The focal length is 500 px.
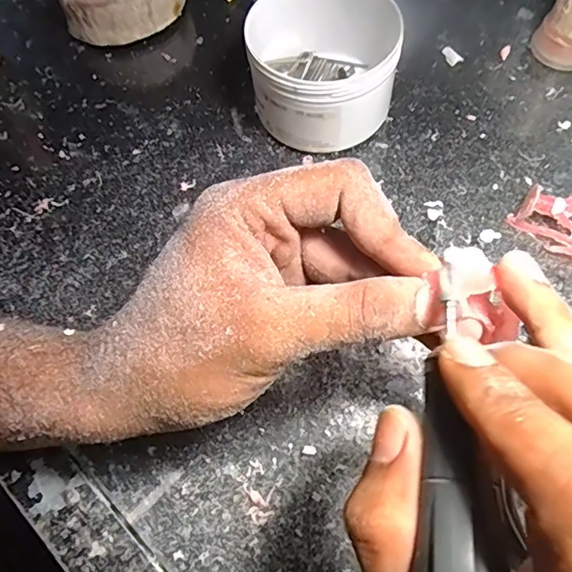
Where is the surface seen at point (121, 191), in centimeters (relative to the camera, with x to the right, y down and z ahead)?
(-10.7, -6.1, 32.4)

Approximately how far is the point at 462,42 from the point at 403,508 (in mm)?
346

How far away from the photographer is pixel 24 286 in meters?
0.299

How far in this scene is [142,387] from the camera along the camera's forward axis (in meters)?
0.169

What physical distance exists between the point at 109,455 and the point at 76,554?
0.150ft

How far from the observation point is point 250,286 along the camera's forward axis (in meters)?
0.165

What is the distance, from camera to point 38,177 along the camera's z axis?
333mm

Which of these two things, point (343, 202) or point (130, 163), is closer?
point (343, 202)

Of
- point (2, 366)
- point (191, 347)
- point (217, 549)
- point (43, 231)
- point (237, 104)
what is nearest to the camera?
point (191, 347)

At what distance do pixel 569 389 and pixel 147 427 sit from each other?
135 millimetres

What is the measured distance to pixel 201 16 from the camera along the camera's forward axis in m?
0.392

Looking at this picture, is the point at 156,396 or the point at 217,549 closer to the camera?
the point at 156,396

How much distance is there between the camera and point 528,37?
0.361 m

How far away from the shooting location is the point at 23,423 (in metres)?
0.190

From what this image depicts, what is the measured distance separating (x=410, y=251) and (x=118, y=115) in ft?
0.885

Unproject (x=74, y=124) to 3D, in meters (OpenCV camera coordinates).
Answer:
(-0.147, -0.112, 0.349)

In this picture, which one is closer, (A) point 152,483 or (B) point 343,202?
(B) point 343,202

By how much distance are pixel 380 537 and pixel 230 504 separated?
130mm

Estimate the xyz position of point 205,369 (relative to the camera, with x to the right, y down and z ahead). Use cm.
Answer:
(-2.6, 2.7, 16.0)

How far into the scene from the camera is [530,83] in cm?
34.5

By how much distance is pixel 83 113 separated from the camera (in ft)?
1.166

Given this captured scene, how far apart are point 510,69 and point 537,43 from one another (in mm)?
26

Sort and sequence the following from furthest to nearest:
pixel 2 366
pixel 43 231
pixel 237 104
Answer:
1. pixel 237 104
2. pixel 43 231
3. pixel 2 366
